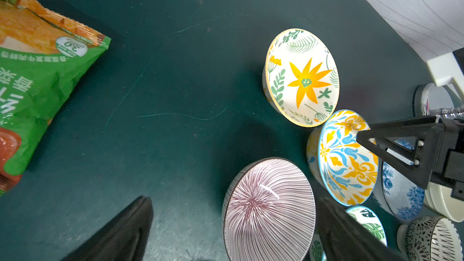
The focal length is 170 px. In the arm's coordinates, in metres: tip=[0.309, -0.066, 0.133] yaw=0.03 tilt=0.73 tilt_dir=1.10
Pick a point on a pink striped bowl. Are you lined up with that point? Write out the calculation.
Pink striped bowl: at (268, 214)
Where the gripper would land if it went straight down: (194, 171)
Error right in the image: about 0.090 m
Error up in the image: about -0.053 m
Image right, in the arm's axes = (cos(yaw), sin(yaw)) = (cos(0.03), sin(0.03)) = (1.000, 0.030)
Image up, in the arm's axes = (-sin(yaw), cos(yaw)) = (-0.030, 1.000)
Move = error right * image right + error up * image up = 0.090 * (1.000, 0.030) + (-0.053) * (-0.030, 1.000) = (0.092, -0.050) m
New position = tip + move = (0.309, -0.066) + (0.092, -0.050) = (0.401, -0.116) m
Length of the move = sqrt(0.092^2 + (-0.050)^2) = 0.105 m
Lined up (within 0.02 m)? 0.105 >= 0.02, so no
